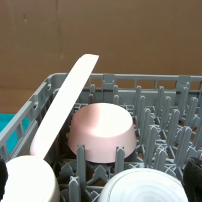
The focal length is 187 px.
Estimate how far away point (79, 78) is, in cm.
23.7
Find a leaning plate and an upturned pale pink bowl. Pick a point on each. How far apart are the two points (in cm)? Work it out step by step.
Leaning plate: at (65, 102), depth: about 22.8 cm
Upturned pale pink bowl: at (102, 133), depth: about 26.6 cm
Difference in the image plane: about 6.5 cm
Depth difference = 26.6 - 22.8 = 3.8 cm
Distance = sqrt(difference in the image plane^2 + depth difference^2) = sqrt(6.5^2 + 3.8^2) = 7.5 cm
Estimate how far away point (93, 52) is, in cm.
57.7
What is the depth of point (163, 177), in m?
0.188
